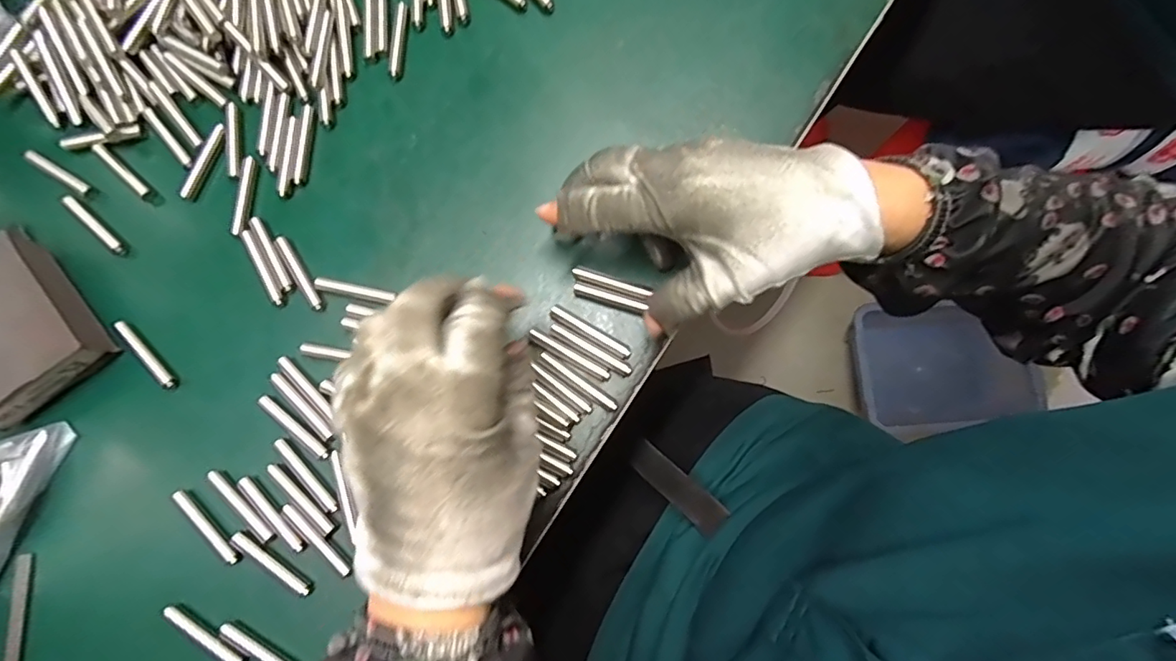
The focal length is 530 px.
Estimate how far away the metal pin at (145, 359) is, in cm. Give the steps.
Edges: (118, 320), (174, 388)
Physical size ≈ 4.9 cm
Size in pixels = √((174 - 118)² + (388 - 320)²) = 88 px
Depth = focal length × physical size / size in pixels = 530 × 4.9 / 88 = 29.5 cm
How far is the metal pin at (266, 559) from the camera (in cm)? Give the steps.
Edges: (233, 535), (309, 593)
Physical size ≈ 4.9 cm
Size in pixels = √((309 - 233)² + (593 - 535)²) = 96 px
Depth = focal length × physical size / size in pixels = 530 × 4.9 / 96 = 27.1 cm
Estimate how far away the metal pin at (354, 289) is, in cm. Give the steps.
Edges: (313, 283), (393, 299)
Physical size ≈ 4.5 cm
Size in pixels = √((393 - 313)² + (299 - 283)²) = 82 px
Depth = focal length × physical size / size in pixels = 530 × 4.5 / 82 = 29.1 cm
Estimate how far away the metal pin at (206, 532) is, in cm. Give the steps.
Edges: (176, 491), (236, 563)
Physical size ≈ 4.9 cm
Size in pixels = √((236 - 176)² + (563 - 491)²) = 94 px
Depth = focal length × physical size / size in pixels = 530 × 4.9 / 94 = 27.6 cm
